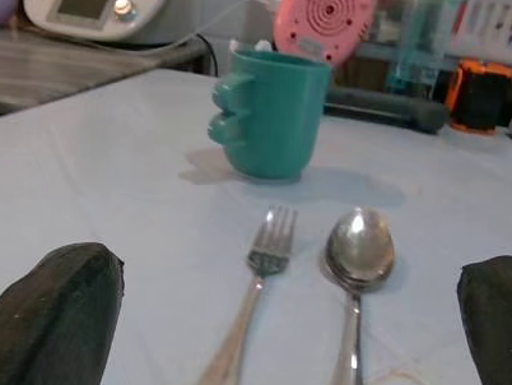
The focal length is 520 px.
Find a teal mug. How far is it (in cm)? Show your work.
Location: (270, 98)
Edge pixels: (215, 103), (317, 127)
Span in pixels = sqrt((317 - 215)^2 + (127 - 103)^2) = 105 px
Physical span: about 8.1 cm
Depth = focal length * physical span / span in pixels = 520 * 8.1 / 105 = 40.1 cm
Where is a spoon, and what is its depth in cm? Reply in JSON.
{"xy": [358, 255], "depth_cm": 28.7}
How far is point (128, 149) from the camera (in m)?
0.447
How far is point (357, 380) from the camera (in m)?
0.217
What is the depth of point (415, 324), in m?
0.260
